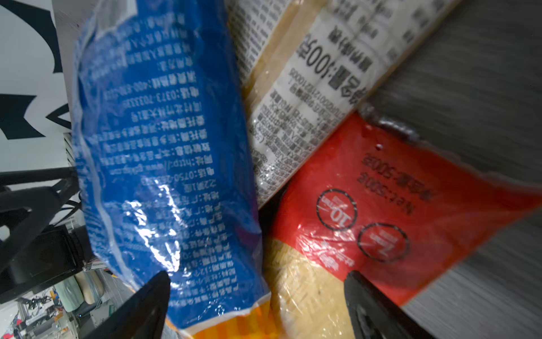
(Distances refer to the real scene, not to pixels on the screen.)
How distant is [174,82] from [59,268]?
398mm

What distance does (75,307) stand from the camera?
576 mm

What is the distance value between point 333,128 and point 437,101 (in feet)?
0.160

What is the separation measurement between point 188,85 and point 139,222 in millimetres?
70

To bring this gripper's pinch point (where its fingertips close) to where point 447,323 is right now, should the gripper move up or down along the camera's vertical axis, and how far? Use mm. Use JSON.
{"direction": "down", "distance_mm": 27}

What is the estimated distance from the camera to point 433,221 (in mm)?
82

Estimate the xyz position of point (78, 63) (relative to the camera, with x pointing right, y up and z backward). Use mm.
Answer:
(-96, 54, -101)

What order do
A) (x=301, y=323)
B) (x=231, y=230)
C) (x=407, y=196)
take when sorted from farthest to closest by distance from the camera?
(x=301, y=323) > (x=231, y=230) > (x=407, y=196)

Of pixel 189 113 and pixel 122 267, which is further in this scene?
pixel 122 267

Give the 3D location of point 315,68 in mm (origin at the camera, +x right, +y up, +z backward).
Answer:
(24, 41, -80)

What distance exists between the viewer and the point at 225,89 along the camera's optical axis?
0.089 metres

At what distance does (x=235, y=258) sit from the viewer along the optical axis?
4.25 inches

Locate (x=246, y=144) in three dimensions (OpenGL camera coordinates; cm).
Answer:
(-0.7, 1.3, -10.0)

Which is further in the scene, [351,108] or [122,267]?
[122,267]

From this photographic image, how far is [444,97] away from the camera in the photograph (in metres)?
0.086

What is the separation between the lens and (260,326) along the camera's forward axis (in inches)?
4.92

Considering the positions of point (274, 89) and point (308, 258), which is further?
point (308, 258)

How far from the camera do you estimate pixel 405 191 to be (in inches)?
3.28

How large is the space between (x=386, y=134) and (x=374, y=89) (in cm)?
2.0

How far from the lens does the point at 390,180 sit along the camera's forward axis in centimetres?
8.5

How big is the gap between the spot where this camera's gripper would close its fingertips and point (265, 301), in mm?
44

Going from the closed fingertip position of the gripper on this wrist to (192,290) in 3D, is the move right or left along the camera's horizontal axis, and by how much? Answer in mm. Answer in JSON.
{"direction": "left", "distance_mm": 37}

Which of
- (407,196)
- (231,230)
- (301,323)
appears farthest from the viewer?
(301,323)

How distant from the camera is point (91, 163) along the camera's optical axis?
0.104m

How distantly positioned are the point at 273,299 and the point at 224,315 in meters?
0.034

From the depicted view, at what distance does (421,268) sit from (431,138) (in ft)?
0.188

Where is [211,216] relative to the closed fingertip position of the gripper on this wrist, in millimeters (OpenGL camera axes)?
(-24, 29, -4)
